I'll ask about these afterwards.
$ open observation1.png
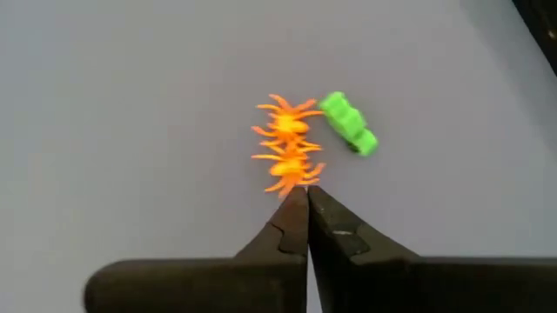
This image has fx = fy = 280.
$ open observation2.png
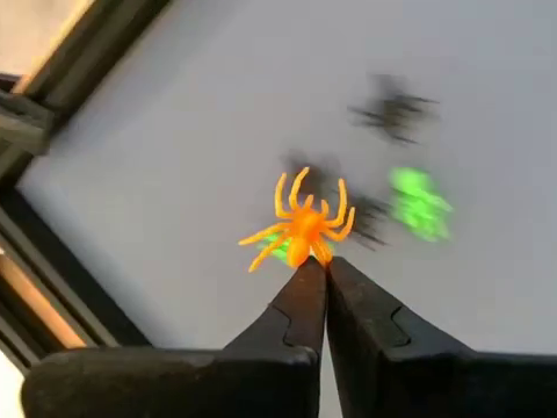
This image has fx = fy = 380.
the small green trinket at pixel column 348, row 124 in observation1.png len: 3.7 centimeters.
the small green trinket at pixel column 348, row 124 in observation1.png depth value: 13.5 centimeters.
